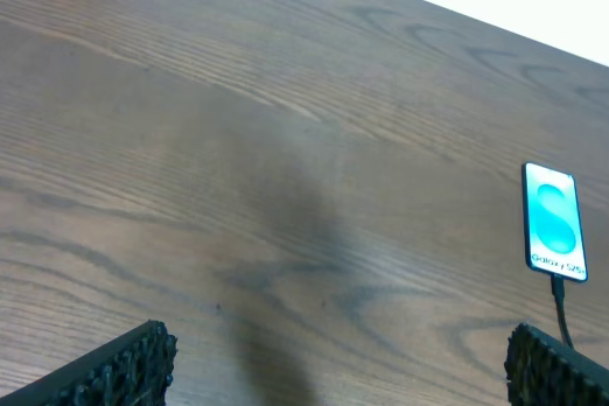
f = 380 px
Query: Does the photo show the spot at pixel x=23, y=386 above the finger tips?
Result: no
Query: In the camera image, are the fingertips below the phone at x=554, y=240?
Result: yes
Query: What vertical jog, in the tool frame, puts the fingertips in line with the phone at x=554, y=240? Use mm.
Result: 161 down
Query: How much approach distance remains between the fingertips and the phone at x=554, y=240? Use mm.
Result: 323
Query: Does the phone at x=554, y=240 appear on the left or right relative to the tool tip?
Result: right
